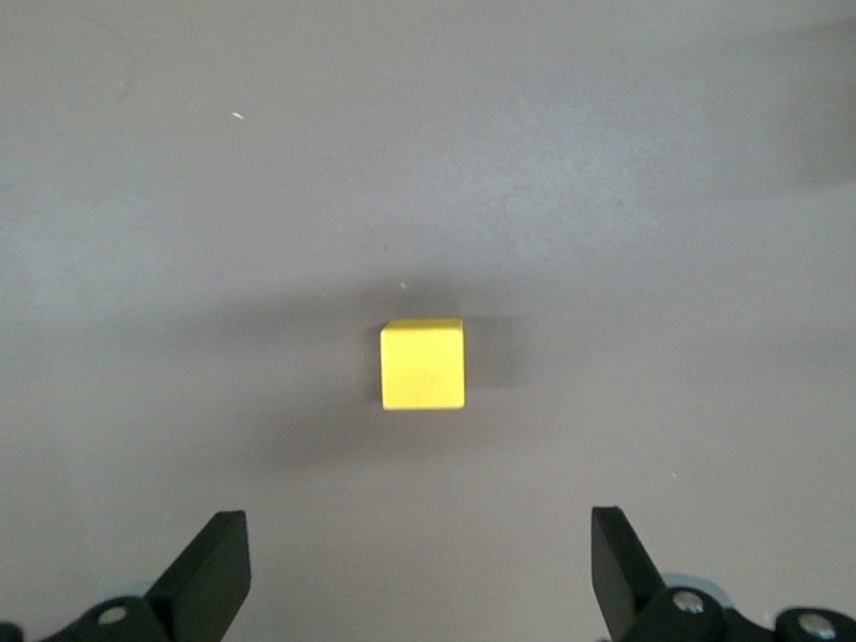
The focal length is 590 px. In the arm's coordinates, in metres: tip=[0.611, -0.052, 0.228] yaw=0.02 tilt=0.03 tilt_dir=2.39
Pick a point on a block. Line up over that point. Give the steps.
Block: at (422, 350)
Where the gripper would land: (444, 376)
Offset right in the picture: about -0.013 m
Offset up in the picture: about 0.016 m
Picture right, in the arm's axes = (cos(yaw), sin(yaw)) = (cos(0.02), sin(0.02)) = (1.000, 0.020)
Picture up, in the arm's axes = (-sin(yaw), cos(yaw)) = (-0.020, 1.000)
Move = offset right * picture right + offset up * picture up = -0.013 * (1.000, 0.020) + 0.016 * (-0.020, 1.000) = (-0.013, 0.016) m
New position = tip + move = (0.611, -0.052) + (-0.013, 0.016) = (0.598, -0.036) m
Distance to move = sqrt((-0.013)^2 + 0.016^2) = 0.021 m
Already lined up (within 0.02 m)? 0.021 >= 0.02, so no
